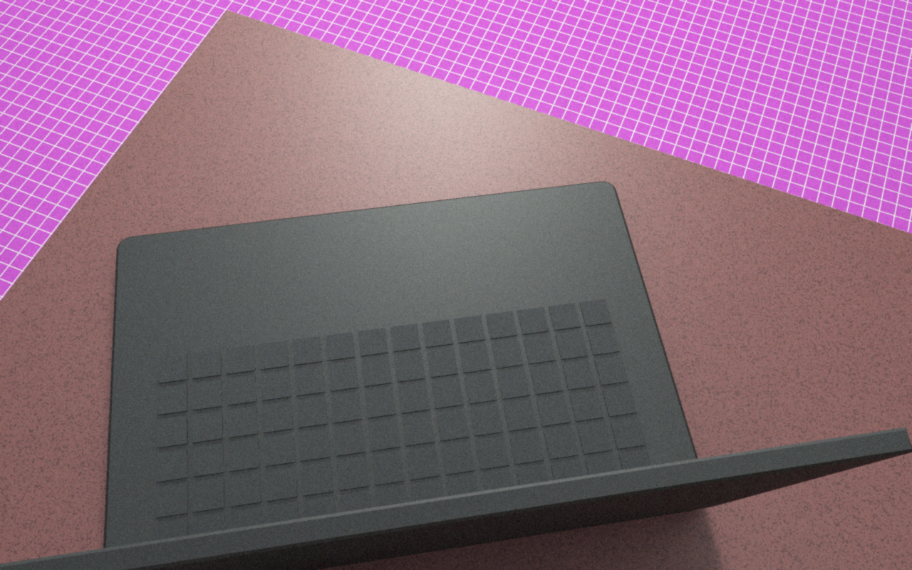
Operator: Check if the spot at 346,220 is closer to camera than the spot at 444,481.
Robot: nope
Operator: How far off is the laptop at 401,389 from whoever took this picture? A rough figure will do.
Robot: about 19 inches
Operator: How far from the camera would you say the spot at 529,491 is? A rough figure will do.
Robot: about 10 inches
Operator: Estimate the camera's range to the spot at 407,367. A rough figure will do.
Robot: about 19 inches
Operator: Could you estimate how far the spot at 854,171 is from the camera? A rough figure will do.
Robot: about 56 inches
